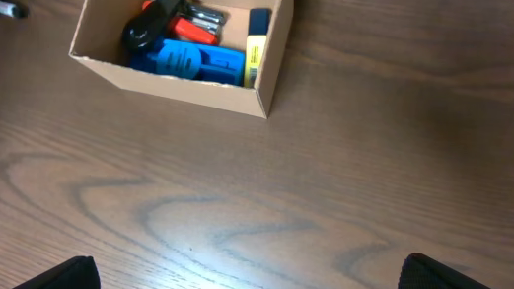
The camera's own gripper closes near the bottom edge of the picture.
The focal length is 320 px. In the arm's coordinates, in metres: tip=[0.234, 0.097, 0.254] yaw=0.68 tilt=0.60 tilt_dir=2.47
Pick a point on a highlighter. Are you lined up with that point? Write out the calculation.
Highlighter: pixel (260, 14)
Going straight down, the gripper lands at: (281, 229)
Error right in the picture: about -0.020 m
Error up in the picture: about 0.247 m
Picture right, in the arm's axes = (cos(yaw), sin(yaw)) = (cos(0.68), sin(0.68)) = (0.778, 0.629)
Picture up, in the arm's axes = (-sin(yaw), cos(yaw)) = (-0.629, 0.778)
Move = error right * picture right + error up * picture up = -0.020 * (0.778, 0.629) + 0.247 * (-0.629, 0.778) = (-0.171, 0.180) m
Target = tip + move = (0.234, 0.097) + (-0.171, 0.180) = (0.063, 0.277) m
Length of the move = sqrt((-0.171)^2 + 0.180^2) = 0.248 m
Lined up (within 0.02 m)? 0.248 >= 0.02, so no
